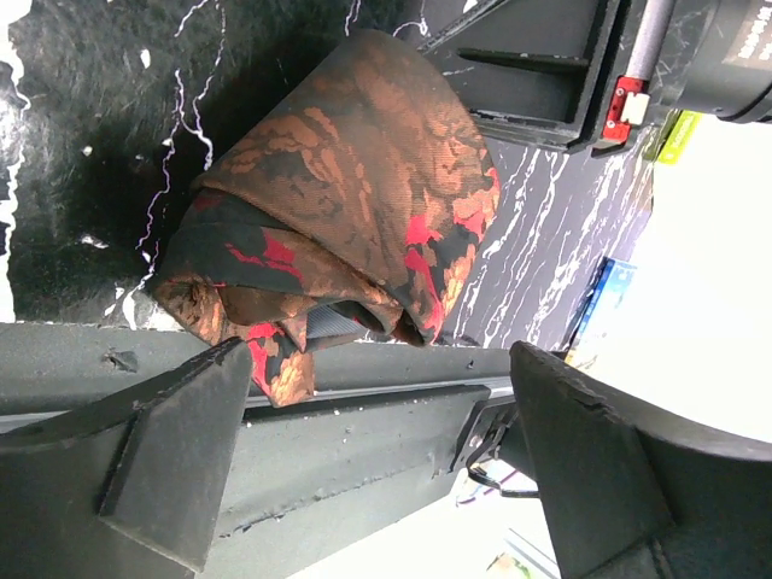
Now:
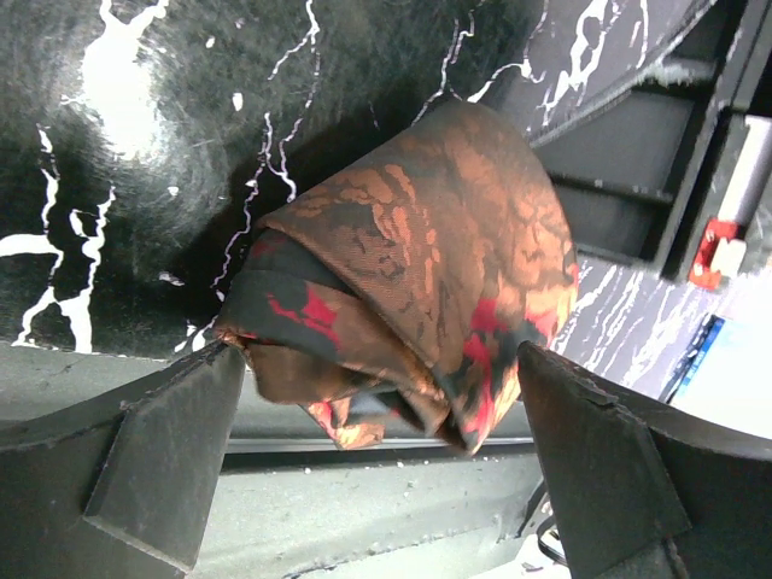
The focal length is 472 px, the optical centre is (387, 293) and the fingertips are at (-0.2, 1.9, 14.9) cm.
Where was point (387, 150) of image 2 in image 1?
[302, 93]
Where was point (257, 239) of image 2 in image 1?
[197, 197]
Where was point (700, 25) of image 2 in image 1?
out of view
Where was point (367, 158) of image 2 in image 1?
[284, 105]
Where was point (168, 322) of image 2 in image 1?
[95, 286]
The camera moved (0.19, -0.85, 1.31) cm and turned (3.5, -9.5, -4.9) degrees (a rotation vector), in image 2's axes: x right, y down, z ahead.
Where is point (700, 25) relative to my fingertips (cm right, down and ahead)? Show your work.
In image 1: out of view, so can't triangulate
Depth by eye ≈ 13.7 cm
Right of the camera ≈ 9.2 cm
Down from the camera ≈ -7.9 cm
From the fingertips = (right, down, depth) − fingertips = (9.2, -7.9, 13.7) − (-0.2, 1.9, 14.9) = (9.4, -9.8, -1.2) cm
If I closed now, would that point be between the fingertips? no
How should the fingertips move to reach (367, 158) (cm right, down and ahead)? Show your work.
In image 1: (284, 105)
Lens distortion: too large to triangulate
Depth by eye ≈ 13.5 cm
Right of the camera = (x − centre x) × depth / focal length = (367 − 387) × 13.5 / 472 = -0.6 cm
Down from the camera = (y − centre y) × depth / focal length = (158 − 293) × 13.5 / 472 = -3.9 cm
From the fingertips = (right, down, depth) − fingertips = (-0.6, -3.9, 13.5) − (-0.2, 1.9, 14.9) = (-0.4, -5.8, -1.4) cm
If I closed now, would that point be between the fingertips? no
